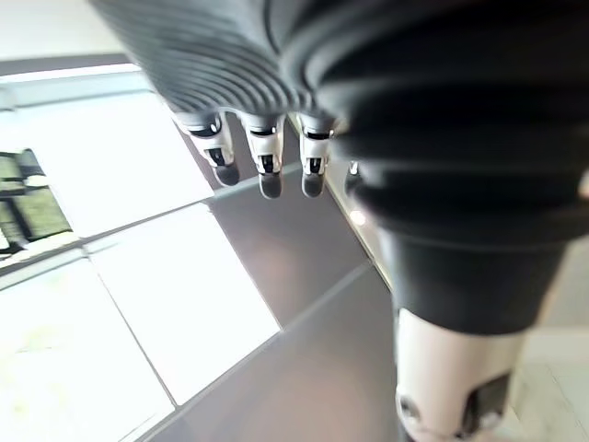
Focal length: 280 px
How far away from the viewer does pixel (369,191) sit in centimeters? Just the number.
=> 6.4
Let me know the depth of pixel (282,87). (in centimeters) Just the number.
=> 7.9
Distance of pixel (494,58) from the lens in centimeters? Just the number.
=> 4.1
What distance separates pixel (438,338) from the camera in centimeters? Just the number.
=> 6.5
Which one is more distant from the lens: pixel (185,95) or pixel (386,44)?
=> pixel (185,95)
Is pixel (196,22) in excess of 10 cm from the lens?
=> no
